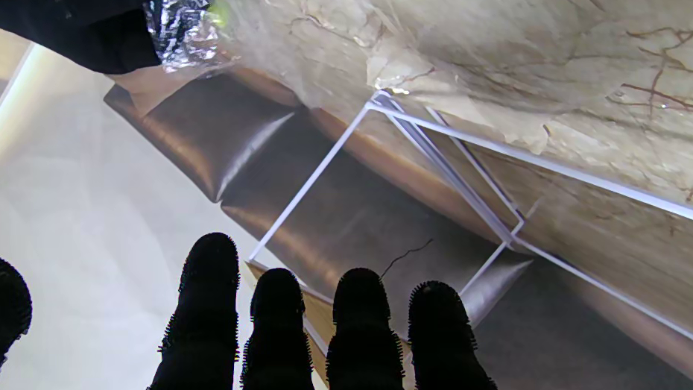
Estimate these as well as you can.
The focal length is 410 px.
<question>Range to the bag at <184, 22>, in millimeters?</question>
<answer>I'd estimate 293 mm.</answer>
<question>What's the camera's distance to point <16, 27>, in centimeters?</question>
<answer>It's about 26.6 cm away.</answer>
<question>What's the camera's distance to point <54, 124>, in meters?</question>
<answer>Maybe 0.770 m.</answer>
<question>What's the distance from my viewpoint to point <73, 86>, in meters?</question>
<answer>The camera is 0.789 m from point <73, 86>.</answer>
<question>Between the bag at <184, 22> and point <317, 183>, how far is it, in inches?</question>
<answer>About 13.0 in.</answer>
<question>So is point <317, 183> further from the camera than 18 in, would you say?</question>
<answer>yes</answer>
